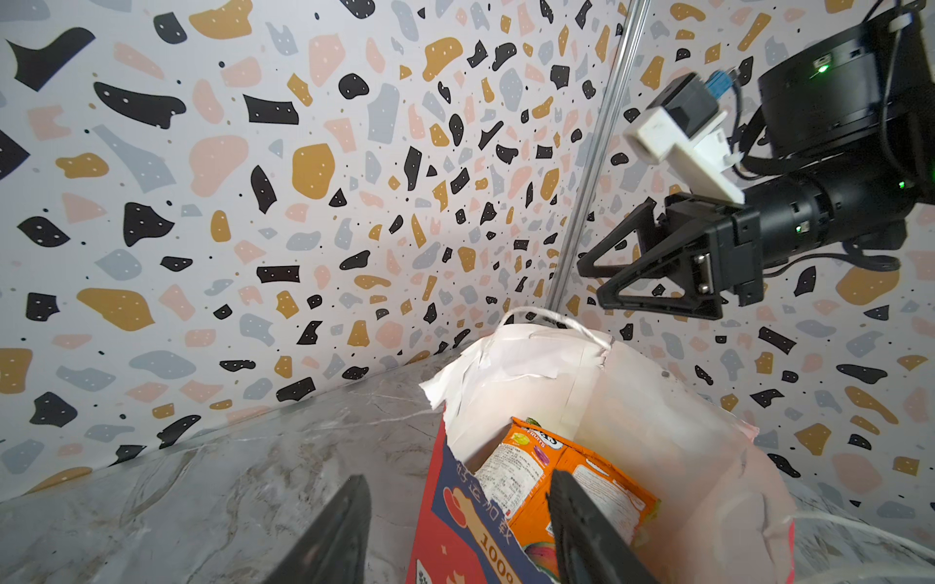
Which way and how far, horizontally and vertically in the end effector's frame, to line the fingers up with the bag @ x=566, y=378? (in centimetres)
right 10.8; down 11.7
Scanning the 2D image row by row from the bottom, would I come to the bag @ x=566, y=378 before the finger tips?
no
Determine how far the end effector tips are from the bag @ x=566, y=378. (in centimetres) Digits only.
25.5
